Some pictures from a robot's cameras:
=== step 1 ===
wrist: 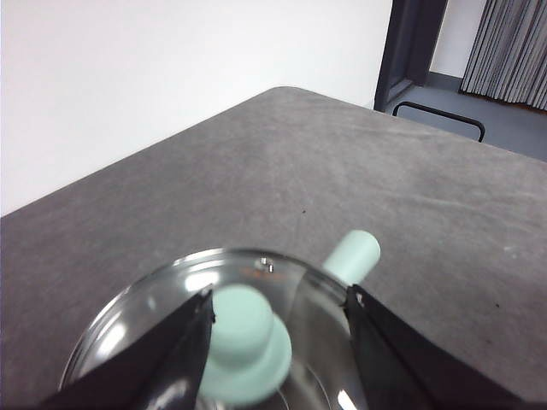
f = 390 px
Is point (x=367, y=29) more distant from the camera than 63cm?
yes
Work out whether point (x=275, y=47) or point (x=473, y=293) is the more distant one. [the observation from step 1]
Point (x=275, y=47), it's more distant.
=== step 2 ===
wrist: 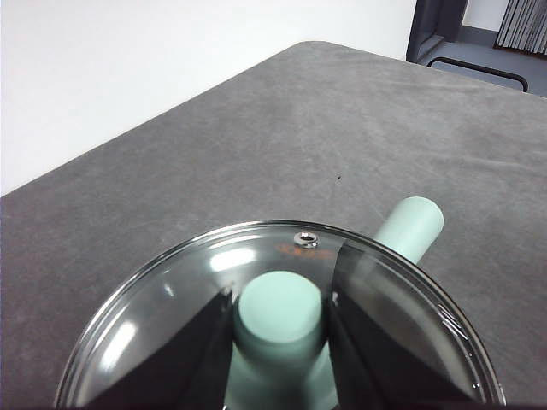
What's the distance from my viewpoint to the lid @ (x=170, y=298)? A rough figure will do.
Maybe 18cm.
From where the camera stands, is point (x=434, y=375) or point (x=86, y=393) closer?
Pretty sure it's point (x=434, y=375).
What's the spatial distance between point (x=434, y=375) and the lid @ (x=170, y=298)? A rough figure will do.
Close to 13cm.
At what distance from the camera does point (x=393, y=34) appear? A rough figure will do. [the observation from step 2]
It's roughly 117cm from the lens.
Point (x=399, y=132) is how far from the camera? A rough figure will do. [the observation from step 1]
Somewhere near 72cm.
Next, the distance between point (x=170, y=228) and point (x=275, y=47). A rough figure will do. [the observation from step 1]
Estimated: 51cm.
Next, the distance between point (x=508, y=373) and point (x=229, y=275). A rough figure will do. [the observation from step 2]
Just about 24cm.
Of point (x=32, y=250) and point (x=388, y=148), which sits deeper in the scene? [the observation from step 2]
Point (x=388, y=148) is further away.
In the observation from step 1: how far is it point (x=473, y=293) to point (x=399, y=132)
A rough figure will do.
37cm
